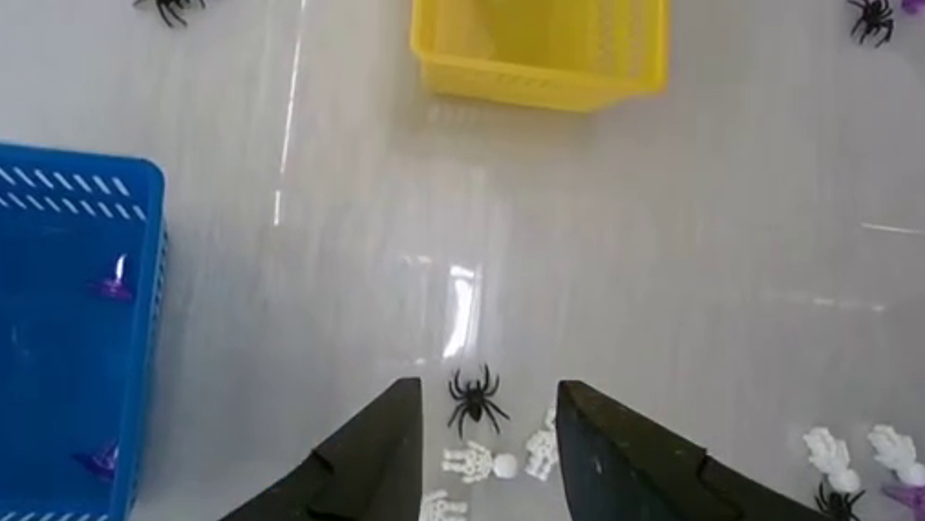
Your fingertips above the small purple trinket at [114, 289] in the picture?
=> No.
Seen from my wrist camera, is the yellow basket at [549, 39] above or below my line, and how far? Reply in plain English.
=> Offset is 8.0 centimeters up.
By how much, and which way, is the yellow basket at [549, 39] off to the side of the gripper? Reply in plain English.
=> It's 4.7 centimeters to the right.
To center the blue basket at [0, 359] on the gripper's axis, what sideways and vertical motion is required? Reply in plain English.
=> It's 19.9 centimeters to the left and 5.4 centimeters down.
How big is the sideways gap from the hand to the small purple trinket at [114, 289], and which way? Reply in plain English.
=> 15.4 centimeters to the left.
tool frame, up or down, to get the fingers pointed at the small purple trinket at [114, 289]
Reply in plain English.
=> Go down.
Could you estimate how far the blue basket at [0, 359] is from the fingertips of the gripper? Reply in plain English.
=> roughly 24.5 centimeters
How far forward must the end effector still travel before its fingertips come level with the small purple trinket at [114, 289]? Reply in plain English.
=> 15.0 centimeters more.
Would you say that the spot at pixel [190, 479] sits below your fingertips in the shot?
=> Yes.
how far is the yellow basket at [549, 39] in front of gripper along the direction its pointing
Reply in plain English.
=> About 24.1 centimeters along the axis.
